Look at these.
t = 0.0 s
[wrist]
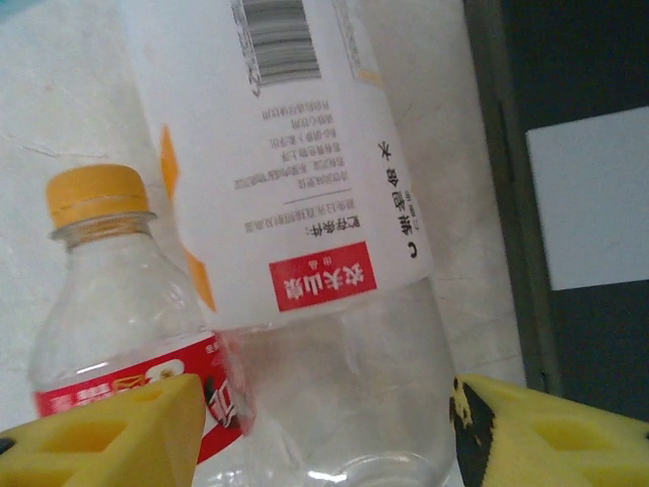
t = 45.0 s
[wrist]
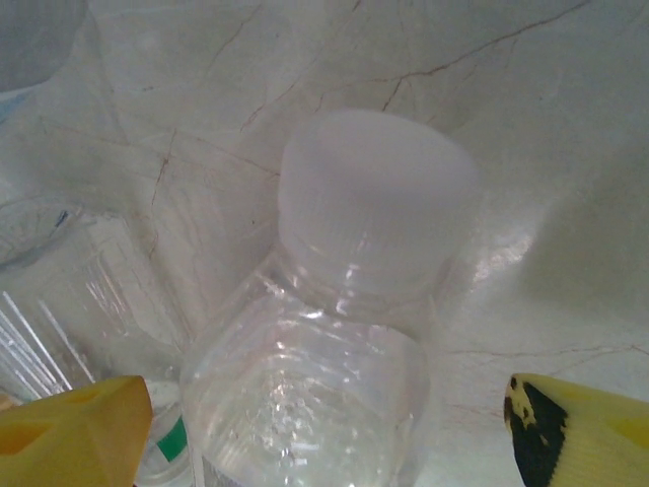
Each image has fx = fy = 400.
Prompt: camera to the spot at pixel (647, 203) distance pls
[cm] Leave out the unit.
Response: 7.9

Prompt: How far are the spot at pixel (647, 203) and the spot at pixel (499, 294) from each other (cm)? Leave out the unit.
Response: 3.8

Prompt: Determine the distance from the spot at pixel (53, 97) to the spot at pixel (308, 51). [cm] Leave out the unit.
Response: 10.1

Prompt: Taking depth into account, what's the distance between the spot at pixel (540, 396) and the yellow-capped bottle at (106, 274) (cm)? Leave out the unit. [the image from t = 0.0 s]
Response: 11.8

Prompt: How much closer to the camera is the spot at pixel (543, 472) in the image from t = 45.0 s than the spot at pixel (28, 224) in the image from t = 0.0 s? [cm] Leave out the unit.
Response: 9.9

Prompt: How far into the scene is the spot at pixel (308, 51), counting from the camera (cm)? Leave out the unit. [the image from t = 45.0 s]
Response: 9.1

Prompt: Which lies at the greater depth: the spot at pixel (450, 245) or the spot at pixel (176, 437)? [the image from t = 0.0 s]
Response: spot at pixel (450, 245)

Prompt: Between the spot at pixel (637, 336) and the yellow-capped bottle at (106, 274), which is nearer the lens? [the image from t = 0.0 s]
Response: spot at pixel (637, 336)

